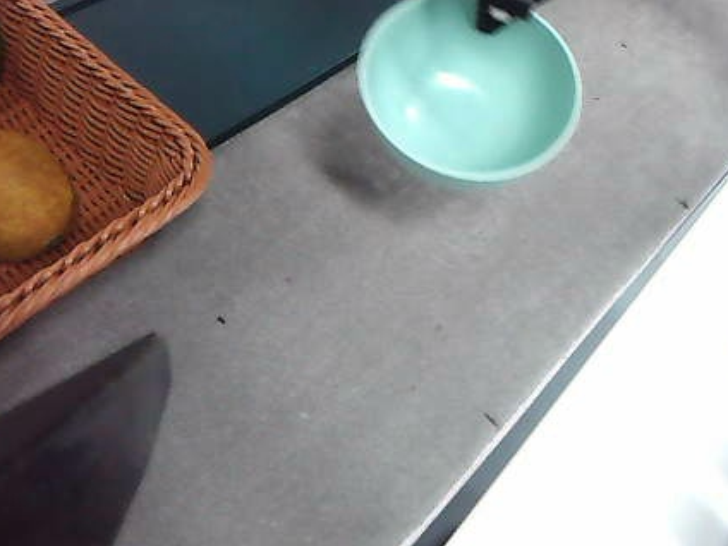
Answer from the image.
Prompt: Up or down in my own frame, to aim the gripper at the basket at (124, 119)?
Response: Move the gripper down.

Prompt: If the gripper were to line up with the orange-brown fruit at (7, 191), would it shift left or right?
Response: Left.

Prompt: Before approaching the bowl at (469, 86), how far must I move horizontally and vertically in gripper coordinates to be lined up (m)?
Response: It's 0.004 m to the right and 0.058 m down.

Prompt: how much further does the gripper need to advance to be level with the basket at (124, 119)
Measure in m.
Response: Roughly 0.313 m.

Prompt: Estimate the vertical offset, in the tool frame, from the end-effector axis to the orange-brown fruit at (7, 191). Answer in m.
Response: Move the gripper 0.080 m down.

